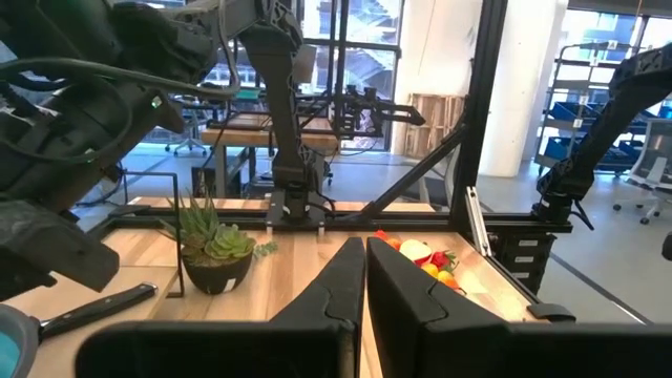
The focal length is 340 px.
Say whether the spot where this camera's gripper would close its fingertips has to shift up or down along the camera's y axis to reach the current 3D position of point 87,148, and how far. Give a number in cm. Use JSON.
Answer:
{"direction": "up", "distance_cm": 4.7}

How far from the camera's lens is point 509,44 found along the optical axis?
3.514 m

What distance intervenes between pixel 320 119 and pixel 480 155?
5.523 ft

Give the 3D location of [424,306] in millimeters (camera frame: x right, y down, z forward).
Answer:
(16, 21, 63)

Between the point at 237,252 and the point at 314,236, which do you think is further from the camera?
the point at 314,236

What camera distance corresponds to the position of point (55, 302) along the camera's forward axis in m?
0.384

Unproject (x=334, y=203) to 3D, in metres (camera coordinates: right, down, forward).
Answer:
(-0.009, 0.028, 0.878)

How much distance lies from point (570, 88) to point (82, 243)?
4.558 meters

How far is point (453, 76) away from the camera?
3820 mm

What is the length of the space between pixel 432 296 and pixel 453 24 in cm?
422.1

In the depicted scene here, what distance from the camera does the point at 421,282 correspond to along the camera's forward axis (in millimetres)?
72

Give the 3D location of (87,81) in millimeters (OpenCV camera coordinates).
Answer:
(-162, -72, 218)

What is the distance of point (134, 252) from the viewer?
1.946 ft

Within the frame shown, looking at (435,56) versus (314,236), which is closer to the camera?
(314,236)

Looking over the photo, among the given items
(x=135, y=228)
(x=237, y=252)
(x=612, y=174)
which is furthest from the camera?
(x=612, y=174)

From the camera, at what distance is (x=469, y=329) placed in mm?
43

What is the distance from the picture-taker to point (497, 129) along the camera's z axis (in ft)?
12.291

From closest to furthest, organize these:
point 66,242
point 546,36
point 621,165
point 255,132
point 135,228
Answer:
point 66,242 → point 135,228 → point 255,132 → point 546,36 → point 621,165

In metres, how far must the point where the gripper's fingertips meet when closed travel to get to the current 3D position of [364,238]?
0.593

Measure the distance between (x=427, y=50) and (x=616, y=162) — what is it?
247.2 cm

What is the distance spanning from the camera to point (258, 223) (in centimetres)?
71.4

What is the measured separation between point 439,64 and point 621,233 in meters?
2.388

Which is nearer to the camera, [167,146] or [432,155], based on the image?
[432,155]

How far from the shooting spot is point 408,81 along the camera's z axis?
12.751 feet

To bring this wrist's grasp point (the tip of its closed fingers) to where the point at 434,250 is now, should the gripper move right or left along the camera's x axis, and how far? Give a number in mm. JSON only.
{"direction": "right", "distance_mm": 180}

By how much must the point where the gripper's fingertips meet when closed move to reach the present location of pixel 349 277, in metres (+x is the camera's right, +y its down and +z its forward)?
(-0.008, 0.000, -0.035)

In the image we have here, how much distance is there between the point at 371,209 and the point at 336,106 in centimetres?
149.2
